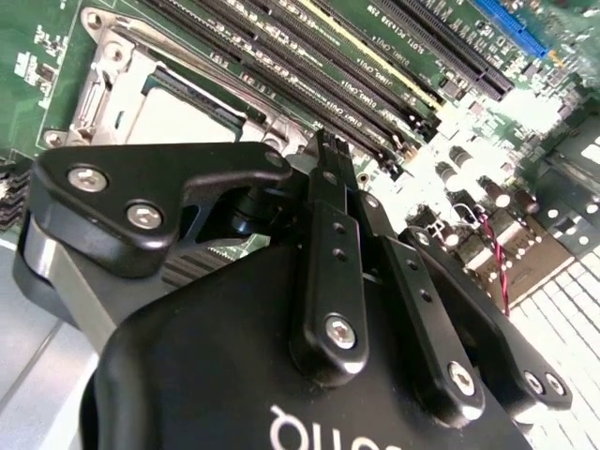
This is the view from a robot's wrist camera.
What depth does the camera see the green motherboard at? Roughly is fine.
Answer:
Seen from the camera, the green motherboard lies at a depth of 155 millimeters.
